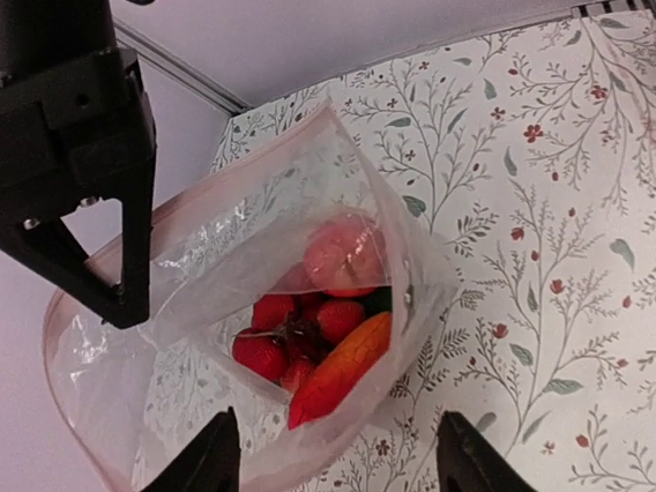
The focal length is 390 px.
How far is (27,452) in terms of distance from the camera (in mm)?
447

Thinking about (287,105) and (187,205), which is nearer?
(187,205)

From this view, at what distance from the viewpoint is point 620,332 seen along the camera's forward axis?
221mm

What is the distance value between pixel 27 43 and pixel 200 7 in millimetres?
560

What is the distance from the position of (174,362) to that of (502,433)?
480 mm

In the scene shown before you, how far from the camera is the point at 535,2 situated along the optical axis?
37.4 cm

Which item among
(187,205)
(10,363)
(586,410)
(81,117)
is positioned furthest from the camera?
(10,363)

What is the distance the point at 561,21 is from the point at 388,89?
0.227 metres

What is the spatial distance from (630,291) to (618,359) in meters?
0.050

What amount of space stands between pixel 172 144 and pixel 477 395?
641 mm

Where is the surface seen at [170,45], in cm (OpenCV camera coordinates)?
(-28.8, -35.9, 61.0)

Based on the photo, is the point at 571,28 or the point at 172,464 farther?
the point at 571,28

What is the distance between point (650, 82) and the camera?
244mm

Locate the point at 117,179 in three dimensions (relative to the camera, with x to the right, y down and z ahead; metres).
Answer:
(-0.060, -0.019, 0.101)

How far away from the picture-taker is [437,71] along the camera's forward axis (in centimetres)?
41.6

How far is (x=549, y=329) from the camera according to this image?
258 mm

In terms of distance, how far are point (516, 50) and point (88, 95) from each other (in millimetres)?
419

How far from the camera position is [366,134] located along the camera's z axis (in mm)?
456

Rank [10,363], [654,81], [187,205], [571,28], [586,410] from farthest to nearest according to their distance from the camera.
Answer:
1. [10,363]
2. [571,28]
3. [654,81]
4. [586,410]
5. [187,205]

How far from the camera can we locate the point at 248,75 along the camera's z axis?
663 millimetres

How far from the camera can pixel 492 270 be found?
305 mm

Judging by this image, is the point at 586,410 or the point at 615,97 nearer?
the point at 586,410

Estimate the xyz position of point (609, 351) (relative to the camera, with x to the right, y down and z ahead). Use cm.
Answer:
(19.7, 7.7, 22.3)
